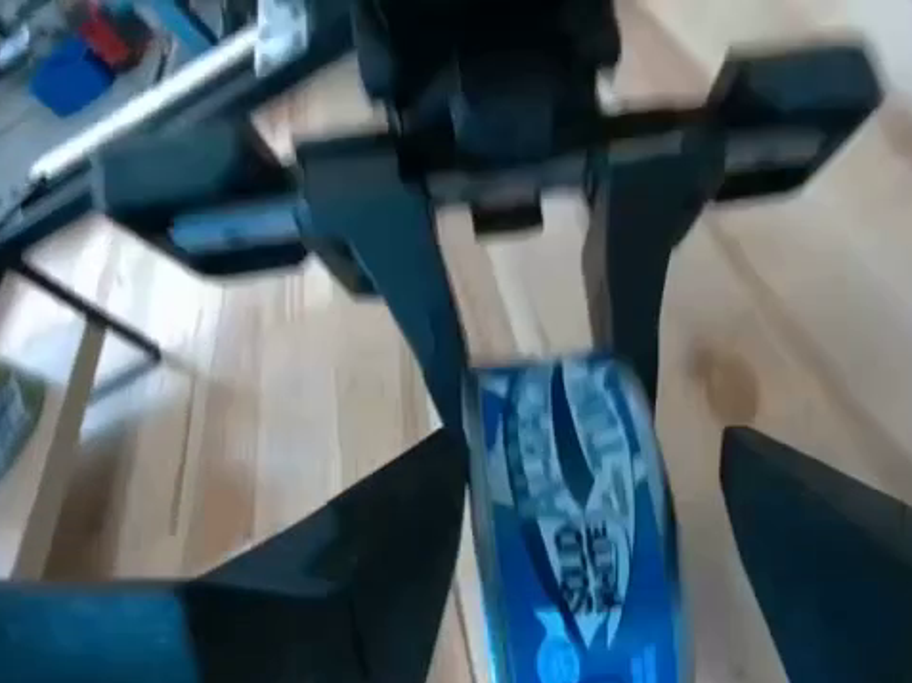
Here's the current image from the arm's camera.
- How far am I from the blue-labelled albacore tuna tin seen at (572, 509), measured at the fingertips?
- 0.012 metres
